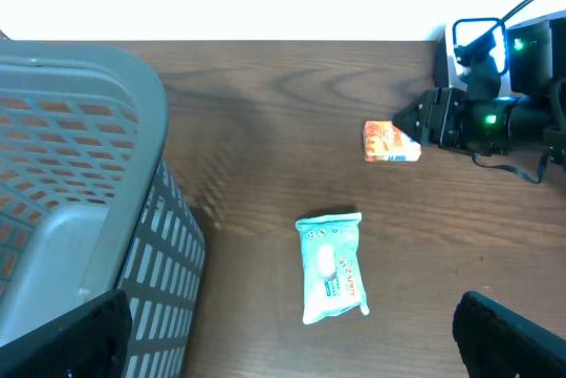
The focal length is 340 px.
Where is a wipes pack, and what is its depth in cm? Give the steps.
Location: (334, 293)
Edges: (328, 215), (336, 315)
Span in pixels = √((336 - 328)² + (315 - 215)²) = 100 px
Actual span ≈ 12.1 cm
Depth = focal length · actual span / span in pixels = 340 · 12.1 / 100 = 41.1 cm
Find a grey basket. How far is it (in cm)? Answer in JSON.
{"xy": [75, 227], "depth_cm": 45.8}
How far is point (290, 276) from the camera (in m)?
0.436
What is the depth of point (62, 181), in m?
0.393
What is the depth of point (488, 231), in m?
0.443
